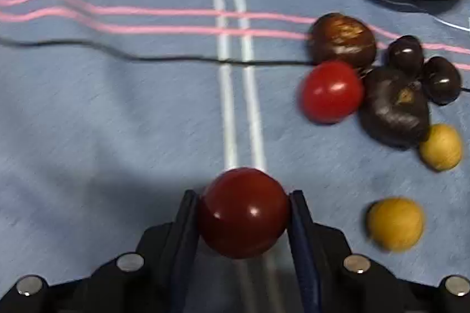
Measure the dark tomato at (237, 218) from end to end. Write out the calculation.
True size ≈ 3.2 cm
Edges: (214, 250), (270, 176)
Size in the image = √((270 - 214)² + (250 - 176)²) = 93 px
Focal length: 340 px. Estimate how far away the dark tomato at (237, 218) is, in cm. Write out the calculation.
Depth = focal length × true size / size in the image = 340 × 3.2 / 93 = 11.7 cm
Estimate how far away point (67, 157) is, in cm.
13.8
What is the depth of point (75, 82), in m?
0.157
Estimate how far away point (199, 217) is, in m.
0.112
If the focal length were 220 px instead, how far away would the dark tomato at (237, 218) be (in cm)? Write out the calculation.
Depth = focal length × true size / size in the image = 220 × 3.2 / 93 = 7.6 cm
